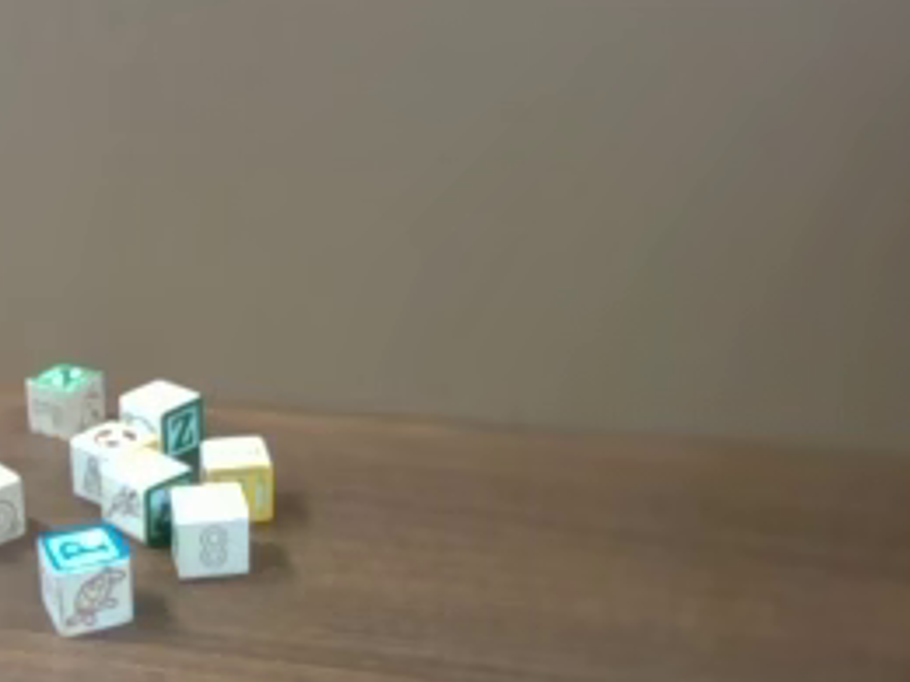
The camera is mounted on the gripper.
The letter cube at <78, 554> — how wide is it in reality?
1.3 inches
So how far away from us is the letter cube at <78, 554> in this picture?
17.1 inches
